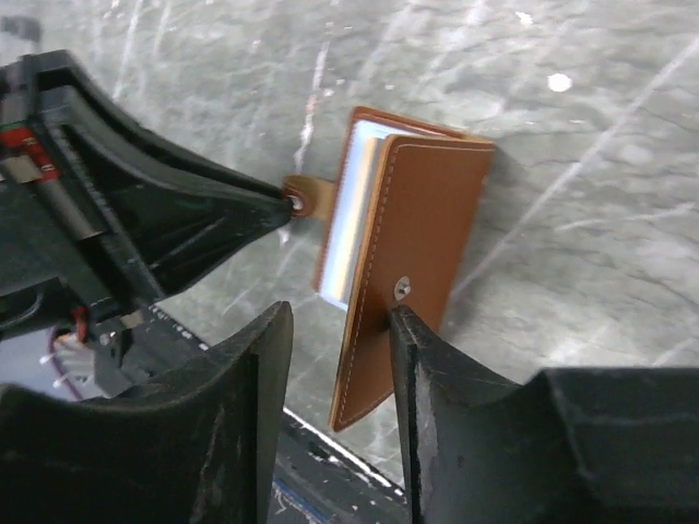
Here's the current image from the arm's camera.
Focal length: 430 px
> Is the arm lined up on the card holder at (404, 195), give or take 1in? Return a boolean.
false
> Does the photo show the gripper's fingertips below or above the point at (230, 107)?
below
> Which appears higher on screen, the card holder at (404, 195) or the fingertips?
the card holder at (404, 195)
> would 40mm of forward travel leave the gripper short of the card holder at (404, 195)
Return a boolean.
false
